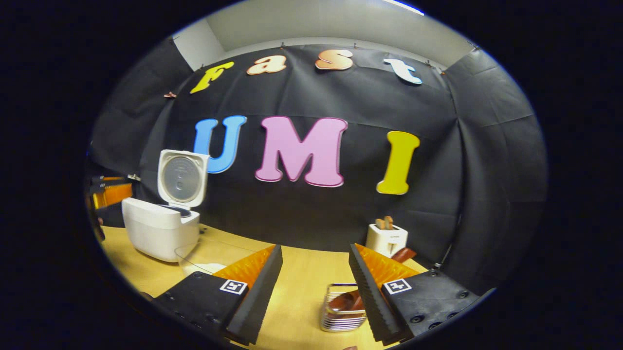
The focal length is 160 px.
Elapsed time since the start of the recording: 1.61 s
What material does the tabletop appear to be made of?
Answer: The tabletop appears to be made of wood.
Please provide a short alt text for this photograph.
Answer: A fisheye view shows a two-jawed gripper over a table, with colourful letters on a black backdrop behind it.
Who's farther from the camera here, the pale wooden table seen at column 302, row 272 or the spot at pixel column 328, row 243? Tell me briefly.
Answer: The spot at pixel column 328, row 243 sits farther back.
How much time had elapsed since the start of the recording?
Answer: The elapsed time was 1.61 s.
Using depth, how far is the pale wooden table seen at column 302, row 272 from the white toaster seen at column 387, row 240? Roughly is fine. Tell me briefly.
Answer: I get 0.30 m.
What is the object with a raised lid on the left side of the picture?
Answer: A white rice cooker
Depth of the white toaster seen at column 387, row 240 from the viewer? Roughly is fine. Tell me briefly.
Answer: About 0.44 m.
